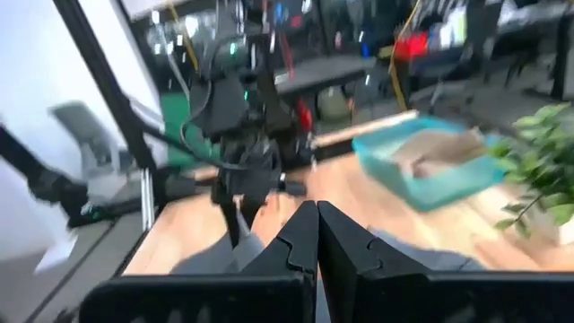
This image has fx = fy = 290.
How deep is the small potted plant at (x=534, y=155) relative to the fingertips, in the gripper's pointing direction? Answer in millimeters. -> 231 millimeters.
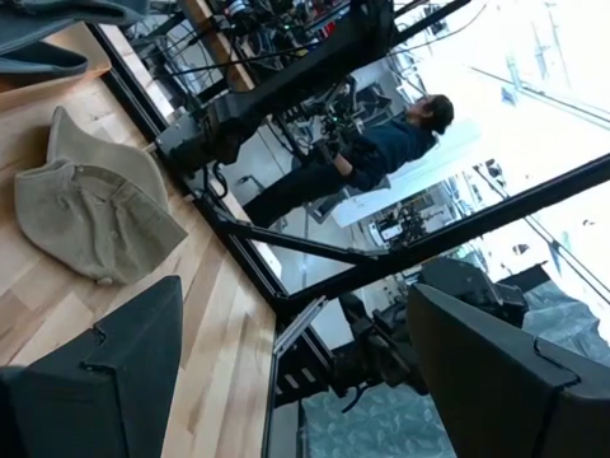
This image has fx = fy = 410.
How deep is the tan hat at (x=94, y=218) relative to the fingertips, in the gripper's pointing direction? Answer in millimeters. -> 347 millimeters.
